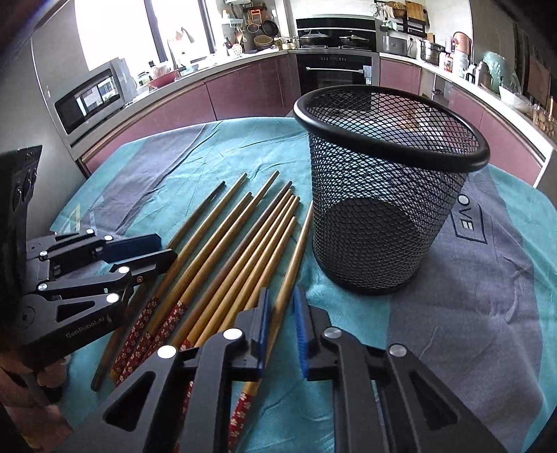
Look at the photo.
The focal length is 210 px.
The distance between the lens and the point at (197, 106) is 32 inches.
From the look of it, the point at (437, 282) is 4 inches from the camera.
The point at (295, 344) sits 4 inches from the camera.
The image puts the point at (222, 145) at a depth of 10 inches.
